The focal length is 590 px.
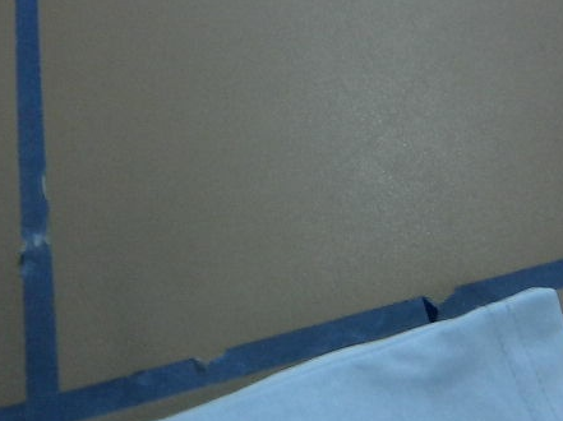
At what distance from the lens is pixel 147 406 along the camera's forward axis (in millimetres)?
190

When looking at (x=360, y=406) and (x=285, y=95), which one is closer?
(x=360, y=406)

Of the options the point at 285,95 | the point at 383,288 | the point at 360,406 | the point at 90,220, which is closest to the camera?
the point at 360,406

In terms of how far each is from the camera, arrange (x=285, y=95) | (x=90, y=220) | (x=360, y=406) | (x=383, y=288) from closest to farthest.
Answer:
1. (x=360, y=406)
2. (x=383, y=288)
3. (x=90, y=220)
4. (x=285, y=95)

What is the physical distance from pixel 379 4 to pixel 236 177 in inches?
4.40

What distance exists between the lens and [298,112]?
0.242 m

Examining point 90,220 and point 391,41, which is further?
point 391,41

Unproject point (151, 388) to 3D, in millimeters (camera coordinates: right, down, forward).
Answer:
(-41, 56, 193)

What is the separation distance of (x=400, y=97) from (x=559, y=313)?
0.350 ft

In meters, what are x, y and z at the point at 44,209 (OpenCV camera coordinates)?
(-0.088, 0.000, 0.228)

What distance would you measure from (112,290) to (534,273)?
0.146 metres

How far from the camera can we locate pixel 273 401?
18.0 centimetres

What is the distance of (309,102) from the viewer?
0.800ft

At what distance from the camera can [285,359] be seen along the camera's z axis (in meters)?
0.194

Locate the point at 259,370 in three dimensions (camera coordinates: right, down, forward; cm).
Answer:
(-0.7, 5.1, 19.3)

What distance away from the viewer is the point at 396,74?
24.8 centimetres

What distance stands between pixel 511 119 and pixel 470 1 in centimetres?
6.9

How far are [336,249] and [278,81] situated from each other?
0.082 metres

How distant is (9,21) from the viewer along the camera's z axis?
10.90 inches

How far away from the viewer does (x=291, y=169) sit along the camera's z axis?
9.00 inches

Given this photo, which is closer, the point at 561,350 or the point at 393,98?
the point at 561,350

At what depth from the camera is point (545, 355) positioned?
18.1cm

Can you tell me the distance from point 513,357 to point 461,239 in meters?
0.046
